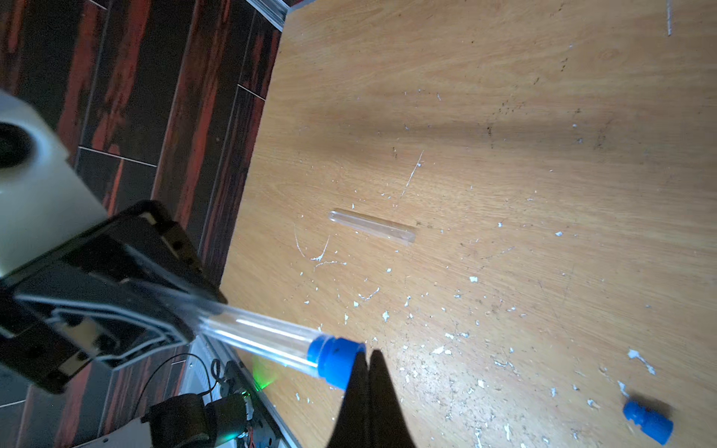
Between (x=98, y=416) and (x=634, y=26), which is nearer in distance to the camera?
(x=634, y=26)

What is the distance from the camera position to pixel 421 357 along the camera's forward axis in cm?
27.7

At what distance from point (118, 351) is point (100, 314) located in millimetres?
29

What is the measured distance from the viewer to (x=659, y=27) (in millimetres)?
193

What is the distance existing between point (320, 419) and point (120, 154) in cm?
59.6

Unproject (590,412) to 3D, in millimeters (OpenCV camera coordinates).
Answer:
(172, 134, 189)

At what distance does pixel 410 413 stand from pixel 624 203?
0.27 metres

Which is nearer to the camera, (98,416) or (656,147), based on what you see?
(656,147)

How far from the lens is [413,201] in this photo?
0.31 meters

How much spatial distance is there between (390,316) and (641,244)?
23.0 centimetres

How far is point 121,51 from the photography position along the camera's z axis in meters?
0.47

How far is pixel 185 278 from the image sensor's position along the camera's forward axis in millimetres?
134

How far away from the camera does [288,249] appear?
18.12 inches

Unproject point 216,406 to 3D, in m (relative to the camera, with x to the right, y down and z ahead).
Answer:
(-0.252, 0.296, 0.430)

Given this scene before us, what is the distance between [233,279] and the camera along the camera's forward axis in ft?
1.90

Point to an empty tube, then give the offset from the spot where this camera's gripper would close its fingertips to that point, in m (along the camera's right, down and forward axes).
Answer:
(372,226), offset (0.013, -0.044, 0.249)

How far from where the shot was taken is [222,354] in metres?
0.56

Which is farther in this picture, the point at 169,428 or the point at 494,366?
the point at 169,428
